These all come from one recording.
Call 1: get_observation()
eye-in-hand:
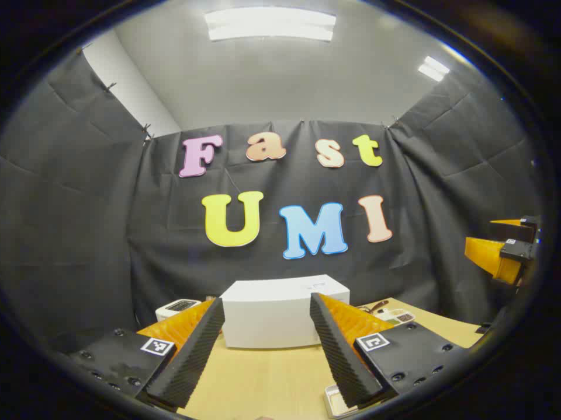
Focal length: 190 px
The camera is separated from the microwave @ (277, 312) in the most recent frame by 52.5 centimeters.
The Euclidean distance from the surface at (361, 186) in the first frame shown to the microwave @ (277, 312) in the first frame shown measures 96.0 centimeters.
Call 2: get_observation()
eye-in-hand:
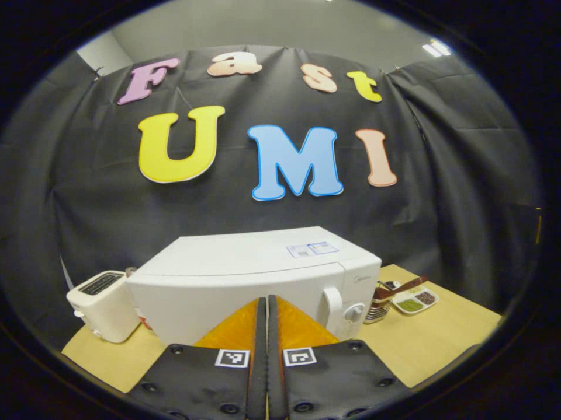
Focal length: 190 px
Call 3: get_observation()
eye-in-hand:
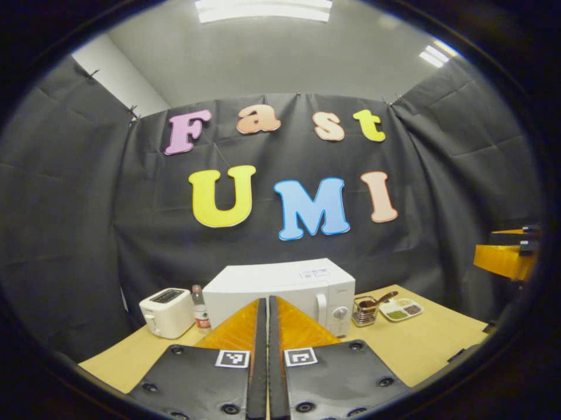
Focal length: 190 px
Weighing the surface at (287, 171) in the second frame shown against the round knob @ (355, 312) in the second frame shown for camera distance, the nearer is the round knob @ (355, 312) in the second frame shown.
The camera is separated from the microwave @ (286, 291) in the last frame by 45.1 centimeters.
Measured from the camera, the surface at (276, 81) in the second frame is 66.7 centimeters away.
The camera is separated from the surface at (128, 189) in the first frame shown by 92.1 centimeters.
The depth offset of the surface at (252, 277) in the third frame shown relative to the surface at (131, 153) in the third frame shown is -31.5 centimeters.
